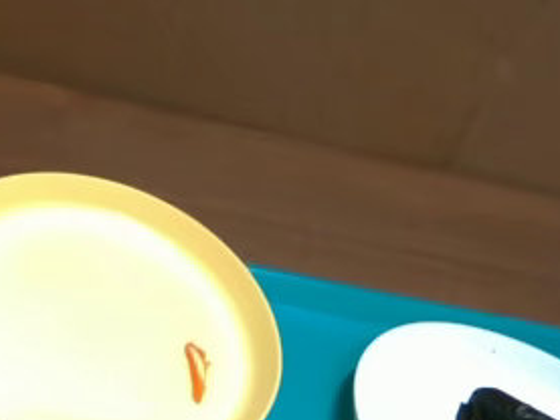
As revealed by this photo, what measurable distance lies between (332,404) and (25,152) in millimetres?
274

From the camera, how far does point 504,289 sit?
51.6 cm

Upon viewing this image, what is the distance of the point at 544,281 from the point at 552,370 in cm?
14.5

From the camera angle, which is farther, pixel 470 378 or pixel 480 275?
pixel 480 275

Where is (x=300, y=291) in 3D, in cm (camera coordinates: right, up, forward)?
(1.0, -4.9, 41.0)

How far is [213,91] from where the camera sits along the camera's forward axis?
23.99 inches

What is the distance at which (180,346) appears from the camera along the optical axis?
0.335 metres

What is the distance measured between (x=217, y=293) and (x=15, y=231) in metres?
0.116

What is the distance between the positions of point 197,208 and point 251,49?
0.625 ft

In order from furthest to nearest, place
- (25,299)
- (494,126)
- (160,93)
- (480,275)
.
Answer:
(494,126) → (160,93) → (480,275) → (25,299)

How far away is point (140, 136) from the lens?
0.537 metres

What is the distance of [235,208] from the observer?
48.8cm

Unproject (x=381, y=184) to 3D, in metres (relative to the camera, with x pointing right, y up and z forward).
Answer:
(0.084, 0.023, 0.604)

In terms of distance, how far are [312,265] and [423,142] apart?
0.266 meters

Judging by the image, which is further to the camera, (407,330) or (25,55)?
(25,55)

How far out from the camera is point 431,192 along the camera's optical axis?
24.42 inches

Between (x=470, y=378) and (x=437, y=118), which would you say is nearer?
(x=470, y=378)

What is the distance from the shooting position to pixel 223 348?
34.1cm

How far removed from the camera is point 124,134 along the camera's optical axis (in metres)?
0.528

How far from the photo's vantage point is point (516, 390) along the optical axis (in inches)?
15.90

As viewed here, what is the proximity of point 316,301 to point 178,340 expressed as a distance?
0.105 m

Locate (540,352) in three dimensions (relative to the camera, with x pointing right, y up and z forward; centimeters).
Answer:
(14.5, -8.1, 41.6)

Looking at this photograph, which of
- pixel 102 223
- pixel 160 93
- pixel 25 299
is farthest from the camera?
pixel 160 93
